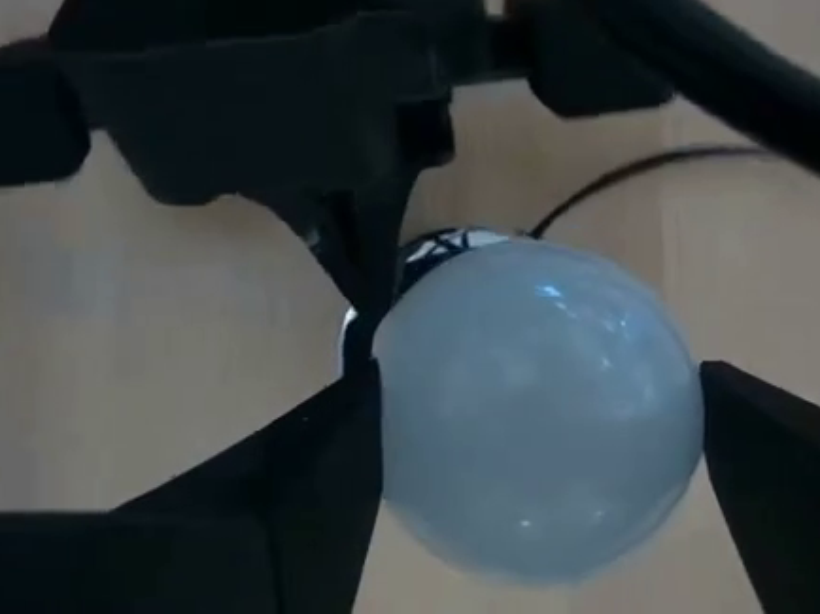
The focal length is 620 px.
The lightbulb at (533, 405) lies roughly 13 mm from the fingertips.
